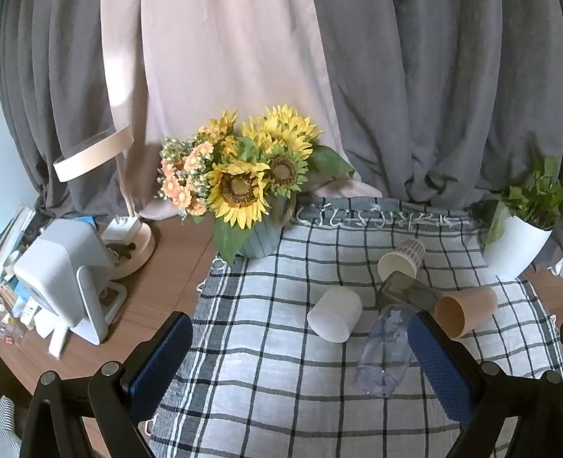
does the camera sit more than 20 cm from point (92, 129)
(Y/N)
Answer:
Y
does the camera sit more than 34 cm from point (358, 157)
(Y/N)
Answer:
Y
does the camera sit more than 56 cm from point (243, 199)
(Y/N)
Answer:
N
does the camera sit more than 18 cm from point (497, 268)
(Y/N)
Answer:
Y
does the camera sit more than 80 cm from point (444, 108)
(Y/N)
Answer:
N
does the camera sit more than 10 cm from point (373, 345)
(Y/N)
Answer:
Y
